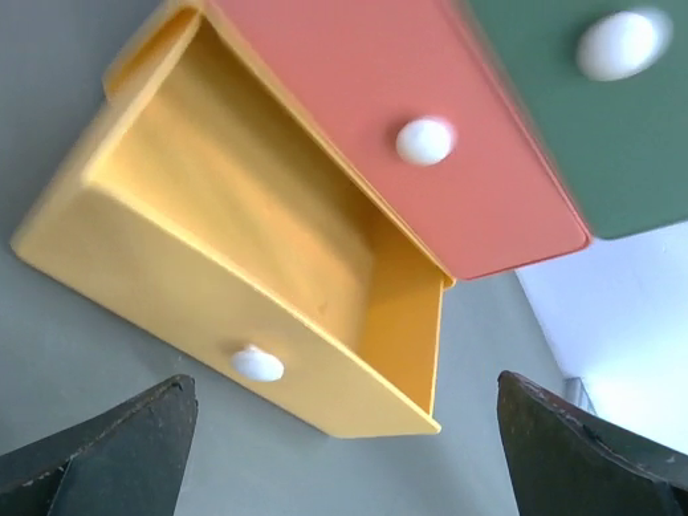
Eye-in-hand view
> how far is it the pulled-out yellow drawer near 196,212 to the white knob near 427,139
The actual distance between the pulled-out yellow drawer near 196,212 and the white knob near 427,139 is close to 11.6cm.
> So how far away from us is the white knob near 427,139 in this picture?
The camera sees the white knob near 427,139 at a depth of 20.6cm.
> In the real world, how wide is the white knob near 427,139?
To grasp the white knob near 427,139, the gripper must open about 2.3cm.
